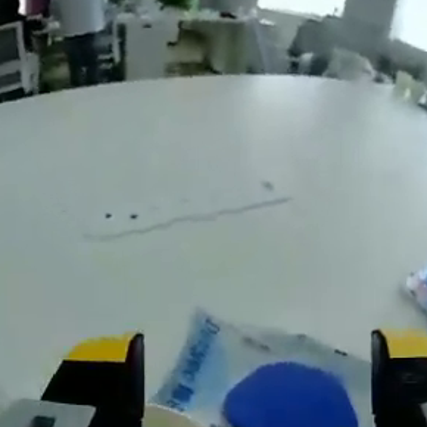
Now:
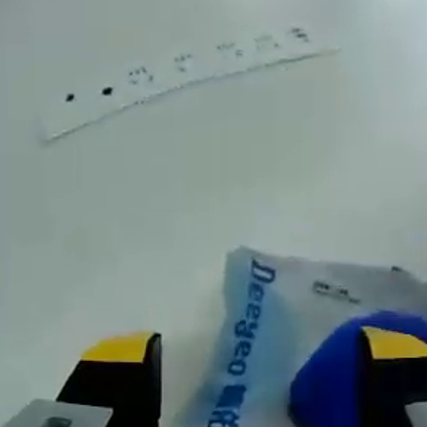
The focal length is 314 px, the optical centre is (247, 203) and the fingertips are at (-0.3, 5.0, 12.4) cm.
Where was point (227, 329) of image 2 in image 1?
[180, 362]
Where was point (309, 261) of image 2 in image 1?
[244, 325]
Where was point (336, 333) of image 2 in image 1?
[255, 371]
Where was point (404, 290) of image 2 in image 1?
[310, 350]
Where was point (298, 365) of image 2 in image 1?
[226, 392]
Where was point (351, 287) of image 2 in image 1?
[270, 344]
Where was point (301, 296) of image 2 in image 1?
[234, 346]
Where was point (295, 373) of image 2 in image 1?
[224, 397]
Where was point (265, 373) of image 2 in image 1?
[203, 396]
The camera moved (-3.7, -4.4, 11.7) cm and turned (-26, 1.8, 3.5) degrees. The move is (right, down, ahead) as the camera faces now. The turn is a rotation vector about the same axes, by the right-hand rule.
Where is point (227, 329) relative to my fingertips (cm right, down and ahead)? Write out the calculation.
Same point in image 1: (180, 362)
Lens distortion: too large to triangulate
Depth by eye ≈ 13.3 cm
Right of the camera ≈ -0.9 cm
Down from the camera ≈ 5.7 cm
Offset = (right, down, depth) - fingertips = (-0.9, 5.7, 13.3) - (-0.3, 5.0, 12.4) = (-0.6, 0.7, 0.9) cm
Between the fingers? maybe
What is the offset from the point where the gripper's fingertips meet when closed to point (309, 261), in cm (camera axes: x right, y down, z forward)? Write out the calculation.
Same point in image 1: (244, 325)
Lens distortion: too large to triangulate
Depth by eye ≈ 16.4 cm
Right of the camera ≈ 3.4 cm
Down from the camera ≈ 3.1 cm
Offset = (right, down, depth) - fingertips = (3.4, 3.1, 16.4) - (-0.3, 5.0, 12.4) = (3.7, -1.9, 4.0) cm
Between the fingers? no
